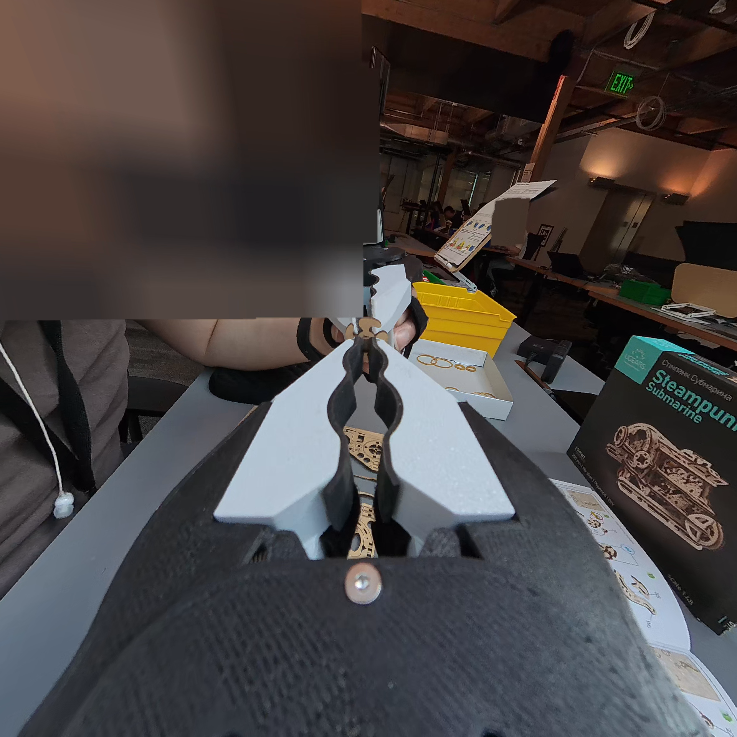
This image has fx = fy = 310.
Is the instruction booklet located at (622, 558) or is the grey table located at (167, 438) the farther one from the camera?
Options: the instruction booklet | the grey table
the grey table
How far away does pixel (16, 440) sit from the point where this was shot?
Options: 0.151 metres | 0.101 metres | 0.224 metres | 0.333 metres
0.224 metres
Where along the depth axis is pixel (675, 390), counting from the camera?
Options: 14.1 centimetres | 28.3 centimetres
28.3 centimetres
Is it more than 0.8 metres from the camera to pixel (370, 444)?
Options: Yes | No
No
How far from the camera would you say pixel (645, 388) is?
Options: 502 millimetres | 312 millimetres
312 millimetres
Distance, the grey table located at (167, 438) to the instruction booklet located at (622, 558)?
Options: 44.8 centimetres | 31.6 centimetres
44.8 centimetres
